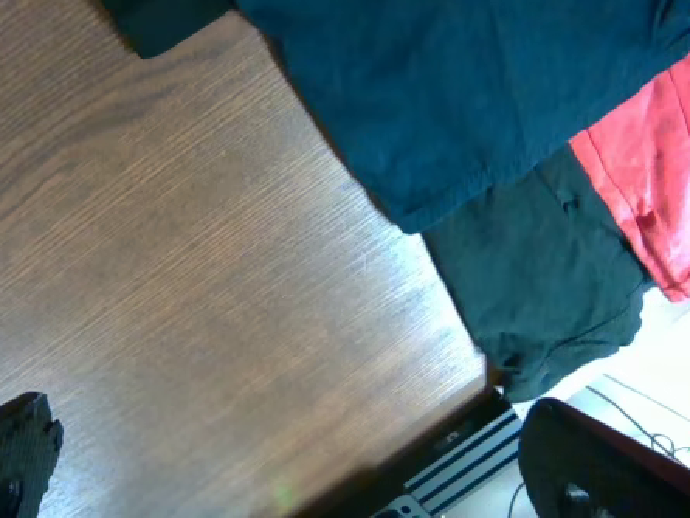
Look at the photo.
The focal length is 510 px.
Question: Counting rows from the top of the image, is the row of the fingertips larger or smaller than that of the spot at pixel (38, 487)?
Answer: Smaller

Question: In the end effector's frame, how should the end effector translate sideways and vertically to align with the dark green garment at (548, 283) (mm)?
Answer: Right 176mm, then down 99mm

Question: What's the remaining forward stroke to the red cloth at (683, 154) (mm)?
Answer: Approximately 239mm

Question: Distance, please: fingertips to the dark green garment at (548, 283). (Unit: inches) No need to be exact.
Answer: Approximately 12in

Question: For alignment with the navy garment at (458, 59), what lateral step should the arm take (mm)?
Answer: Right 87mm

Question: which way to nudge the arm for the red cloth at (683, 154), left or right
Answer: Right

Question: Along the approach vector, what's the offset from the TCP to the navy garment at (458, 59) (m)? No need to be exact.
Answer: Approximately 0.20m

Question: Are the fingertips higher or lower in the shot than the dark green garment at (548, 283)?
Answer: Lower

